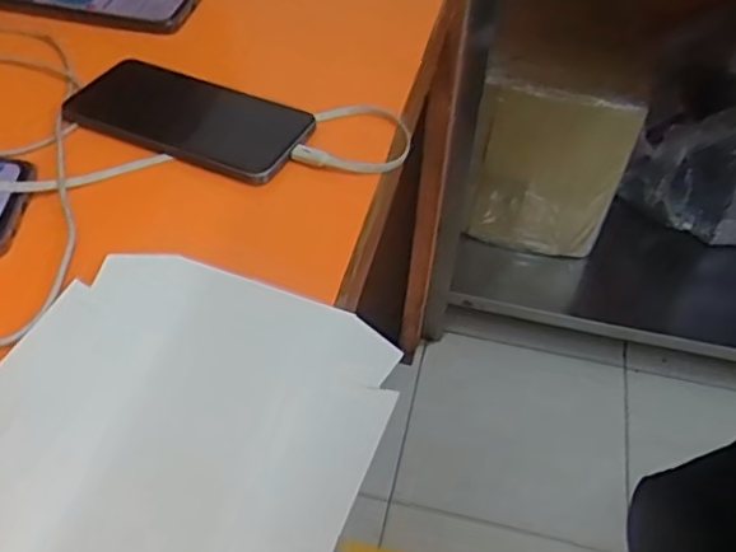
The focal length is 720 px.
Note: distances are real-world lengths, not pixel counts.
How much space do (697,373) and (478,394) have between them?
1.322 ft

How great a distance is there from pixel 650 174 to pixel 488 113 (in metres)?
0.372

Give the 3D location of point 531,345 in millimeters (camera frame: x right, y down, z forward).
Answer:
(316, 134, 1391)

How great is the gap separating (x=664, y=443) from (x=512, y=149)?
1.854ft

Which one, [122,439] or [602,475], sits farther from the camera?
[602,475]

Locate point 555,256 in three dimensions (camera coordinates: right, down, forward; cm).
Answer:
(35.3, -3.7, 135.3)

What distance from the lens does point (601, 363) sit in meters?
1.346

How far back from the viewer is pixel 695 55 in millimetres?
1260

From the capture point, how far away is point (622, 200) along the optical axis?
137.5cm

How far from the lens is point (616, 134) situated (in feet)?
3.768

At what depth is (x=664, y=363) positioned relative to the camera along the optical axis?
4.373ft

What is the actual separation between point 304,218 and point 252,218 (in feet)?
0.110

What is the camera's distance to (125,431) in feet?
1.041

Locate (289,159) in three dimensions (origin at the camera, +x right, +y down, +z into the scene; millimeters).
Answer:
(-51, -75, 465)

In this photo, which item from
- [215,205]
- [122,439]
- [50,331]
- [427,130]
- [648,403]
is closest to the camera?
[122,439]

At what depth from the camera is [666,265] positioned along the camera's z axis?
1.386 m

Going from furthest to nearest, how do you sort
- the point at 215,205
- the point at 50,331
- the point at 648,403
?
the point at 648,403 → the point at 215,205 → the point at 50,331

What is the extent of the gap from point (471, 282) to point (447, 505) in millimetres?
439

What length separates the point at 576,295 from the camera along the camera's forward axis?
4.685 feet

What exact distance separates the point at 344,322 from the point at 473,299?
0.974m

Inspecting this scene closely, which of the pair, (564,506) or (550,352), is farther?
(550,352)

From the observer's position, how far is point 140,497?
29.8 cm

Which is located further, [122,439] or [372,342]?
[372,342]
